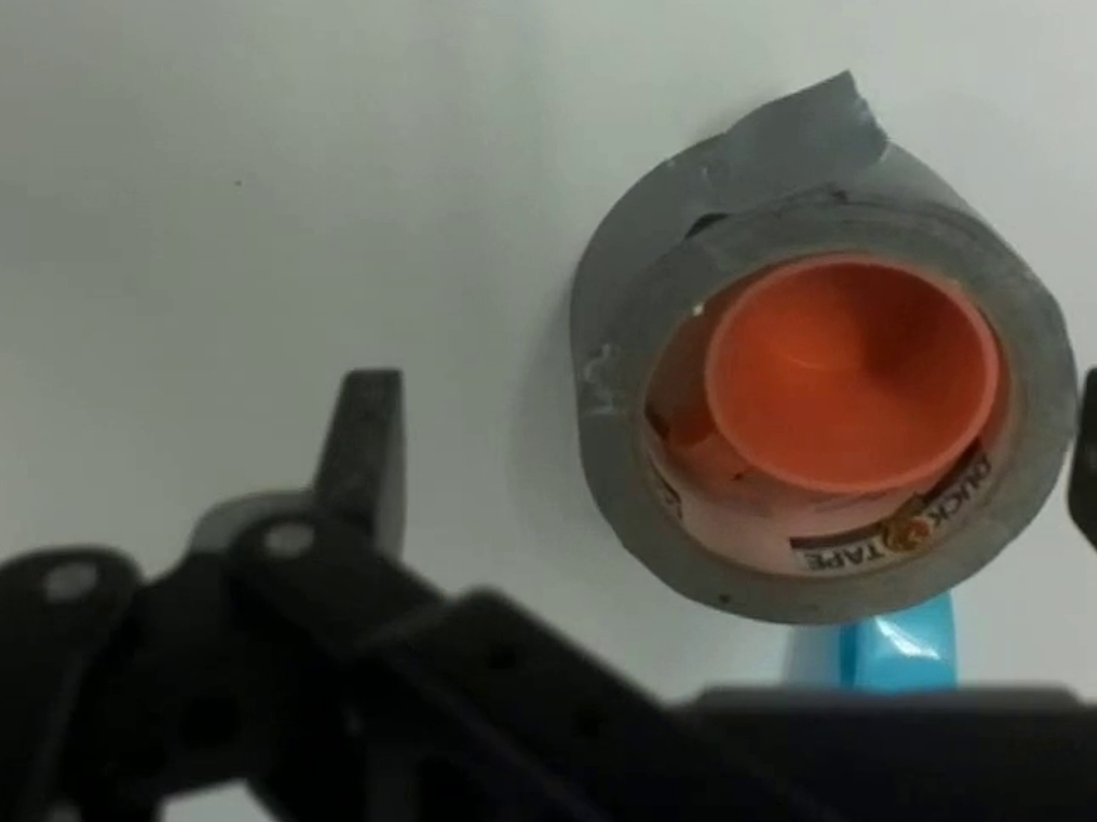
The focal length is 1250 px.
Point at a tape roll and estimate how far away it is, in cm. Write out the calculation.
Pixel: (795, 539)
Endpoints: (627, 194), (978, 568)
Size in pixels = sqrt((978 - 627)^2 + (568 - 194)^2) = 513 px
Real size ≈ 11.0 cm
Distance from the camera = focal length * real size / size in pixels = 1250 * 11.0 / 513 = 26.8 cm
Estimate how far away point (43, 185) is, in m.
0.295
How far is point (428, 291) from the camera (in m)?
0.304
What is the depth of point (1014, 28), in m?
0.279
